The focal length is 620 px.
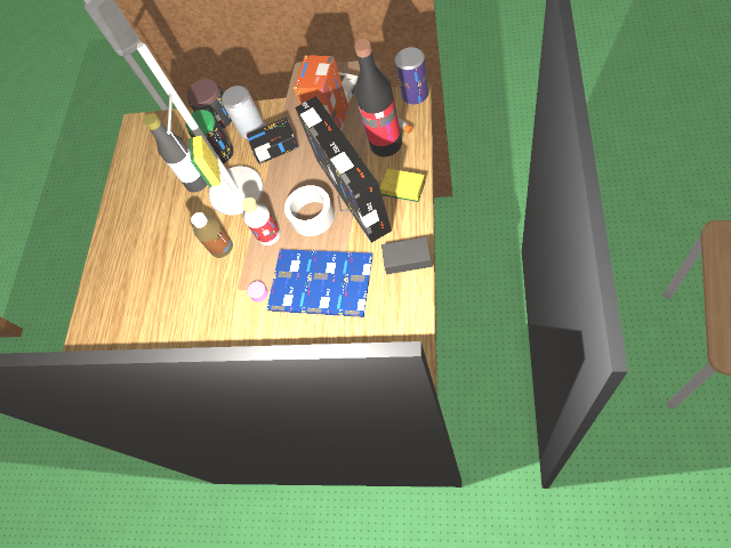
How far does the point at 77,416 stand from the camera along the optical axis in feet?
3.86

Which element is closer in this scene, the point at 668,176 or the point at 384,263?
the point at 384,263

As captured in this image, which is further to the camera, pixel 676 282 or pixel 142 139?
pixel 676 282

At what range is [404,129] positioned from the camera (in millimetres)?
1421

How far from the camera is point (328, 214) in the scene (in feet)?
4.35

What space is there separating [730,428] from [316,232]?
145.0 cm

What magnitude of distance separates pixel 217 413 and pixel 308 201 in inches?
20.39

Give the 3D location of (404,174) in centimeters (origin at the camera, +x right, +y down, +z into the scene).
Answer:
(8.6, -21.9, 134.9)

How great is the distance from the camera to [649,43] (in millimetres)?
2571

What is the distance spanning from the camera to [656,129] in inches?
93.96

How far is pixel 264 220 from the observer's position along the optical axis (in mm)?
1288

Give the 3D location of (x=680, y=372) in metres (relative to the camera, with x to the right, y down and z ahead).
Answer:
(1.012, 0.318, 1.980)

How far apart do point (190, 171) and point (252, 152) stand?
0.15m

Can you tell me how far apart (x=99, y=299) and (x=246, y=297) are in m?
0.35

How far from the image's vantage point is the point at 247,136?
1.46 meters

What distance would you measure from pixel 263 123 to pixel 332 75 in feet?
0.78

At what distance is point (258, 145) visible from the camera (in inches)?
56.74

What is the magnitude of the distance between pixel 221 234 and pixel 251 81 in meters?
0.76

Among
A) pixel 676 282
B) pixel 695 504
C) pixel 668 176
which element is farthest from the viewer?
pixel 668 176

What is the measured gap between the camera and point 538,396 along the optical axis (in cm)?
187.0

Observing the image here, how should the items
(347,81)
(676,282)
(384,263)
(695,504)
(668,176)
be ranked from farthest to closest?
(668,176)
(676,282)
(695,504)
(347,81)
(384,263)

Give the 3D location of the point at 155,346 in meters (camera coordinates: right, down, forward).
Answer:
(-0.445, 0.154, 1.306)
